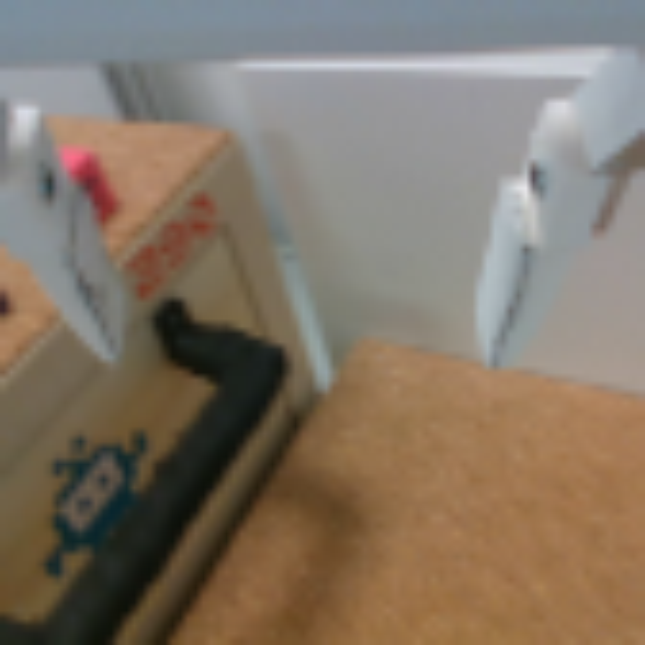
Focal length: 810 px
Compute the depth of the point at <111, 549> in camera coordinates. I need it in millimeters. Number only.
Answer: 363
which is deeper the point at <441, 410> or the point at <518, 134>
Answer: point at <441, 410>
What depth would a depth sensor at the camera report for the point at <487, 564>, in millimeters? Number only.
Answer: 486
Please determine how far apart the point at <487, 564> and the point at <180, 303> are. I need it in millimeters. Number only.
Answer: 239
